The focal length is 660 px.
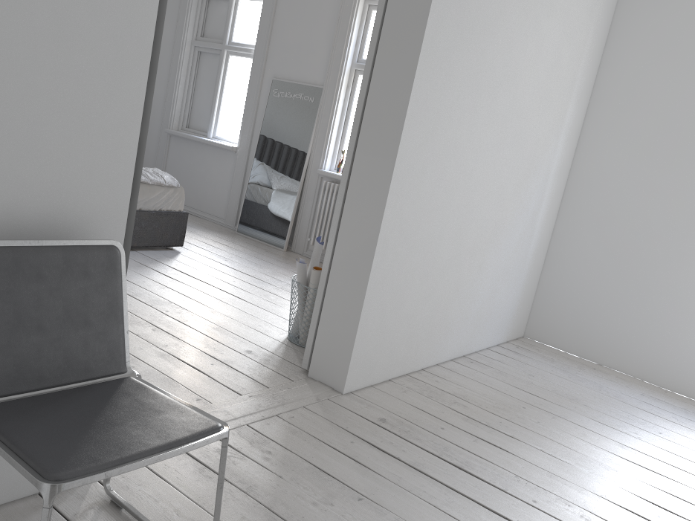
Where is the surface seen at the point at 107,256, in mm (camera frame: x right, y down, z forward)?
(-634, -12, 1730)

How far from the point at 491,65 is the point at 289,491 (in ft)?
7.58

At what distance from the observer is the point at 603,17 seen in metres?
4.40

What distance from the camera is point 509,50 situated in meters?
3.48

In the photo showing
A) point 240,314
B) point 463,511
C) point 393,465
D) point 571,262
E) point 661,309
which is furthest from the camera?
point 571,262

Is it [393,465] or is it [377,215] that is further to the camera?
[377,215]

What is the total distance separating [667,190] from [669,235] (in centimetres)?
30

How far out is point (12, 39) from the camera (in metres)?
1.51

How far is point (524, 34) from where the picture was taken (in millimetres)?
3563

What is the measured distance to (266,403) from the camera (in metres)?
2.84

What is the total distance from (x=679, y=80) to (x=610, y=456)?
258cm

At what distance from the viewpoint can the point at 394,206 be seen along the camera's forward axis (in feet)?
9.91

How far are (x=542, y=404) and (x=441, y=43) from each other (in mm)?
1972

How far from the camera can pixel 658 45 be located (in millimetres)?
4379

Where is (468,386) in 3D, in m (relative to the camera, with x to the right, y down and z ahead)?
(0.66, 0.69, 3.62)

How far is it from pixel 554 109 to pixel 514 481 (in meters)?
2.50

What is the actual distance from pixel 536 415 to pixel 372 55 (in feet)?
6.48

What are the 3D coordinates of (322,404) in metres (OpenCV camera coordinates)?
(-0.11, 0.65, 2.97)

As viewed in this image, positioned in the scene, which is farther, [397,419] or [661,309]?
[661,309]

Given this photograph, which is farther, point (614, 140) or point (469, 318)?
point (614, 140)

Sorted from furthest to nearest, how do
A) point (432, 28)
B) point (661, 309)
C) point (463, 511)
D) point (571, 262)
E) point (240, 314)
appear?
point (571, 262) > point (661, 309) > point (240, 314) > point (432, 28) > point (463, 511)

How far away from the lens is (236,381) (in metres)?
3.01

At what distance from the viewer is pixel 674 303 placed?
4366 mm
